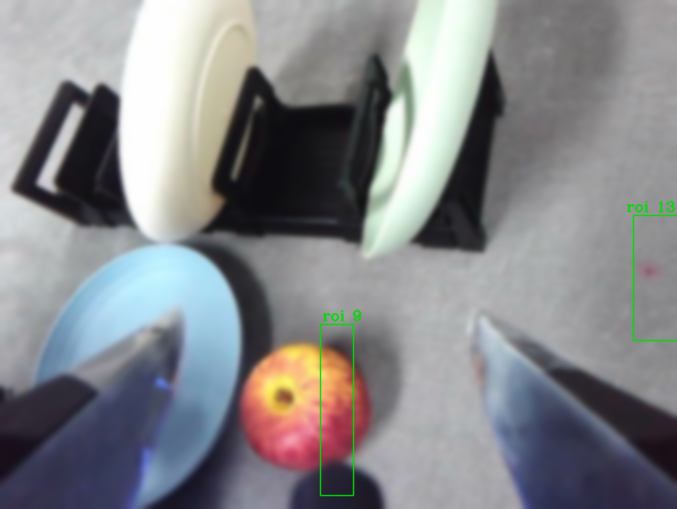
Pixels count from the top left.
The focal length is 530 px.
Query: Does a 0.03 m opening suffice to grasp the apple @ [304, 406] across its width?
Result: no
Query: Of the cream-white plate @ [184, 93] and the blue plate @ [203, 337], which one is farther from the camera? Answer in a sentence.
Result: When the blue plate @ [203, 337] and the cream-white plate @ [184, 93] are compared by camera distance, the farther is the blue plate.
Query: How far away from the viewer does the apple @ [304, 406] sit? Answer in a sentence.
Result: The camera is separated from the apple @ [304, 406] by 0.292 m.
